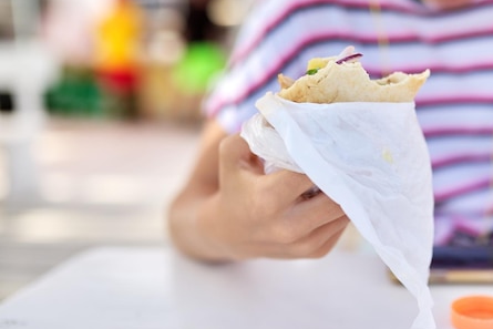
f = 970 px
Q1. distance camera pixel [449, 183]
A1. ~34.5 in

Q2. What depth does the camera see the orange plastic lid at?
A2. ~25.8 in

Q3. Please tell me the depth of the pink and white striped shirt as seen from the camera.
A3. ~34.5 in

Q4. Checking: how far is the orange plastic lid at [481, 315] from the pink and white striped shirt at [469, 70]?
A4. ~11.4 in

